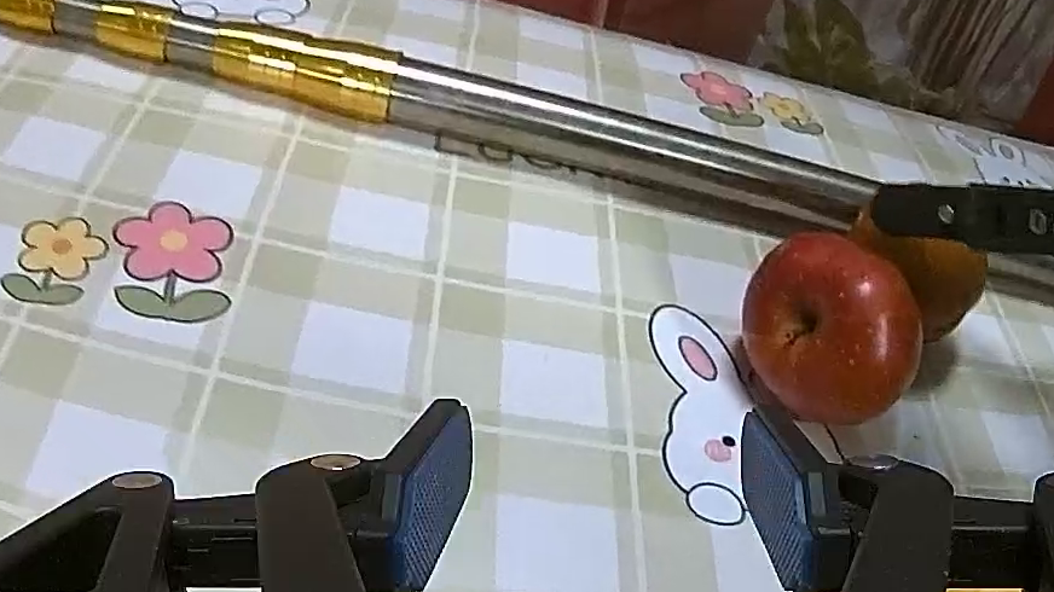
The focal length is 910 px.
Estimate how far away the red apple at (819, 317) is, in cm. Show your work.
True size: about 6.6 cm
Endpoints: (760, 264), (902, 393)
Size in the image = sqrt((902 - 760)^2 + (393 - 264)^2) = 192 px
Depth = focal length * true size / size in the image = 910 * 6.6 / 192 = 31.3 cm
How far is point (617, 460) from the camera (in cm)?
27.4
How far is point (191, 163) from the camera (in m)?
0.316
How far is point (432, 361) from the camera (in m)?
0.283
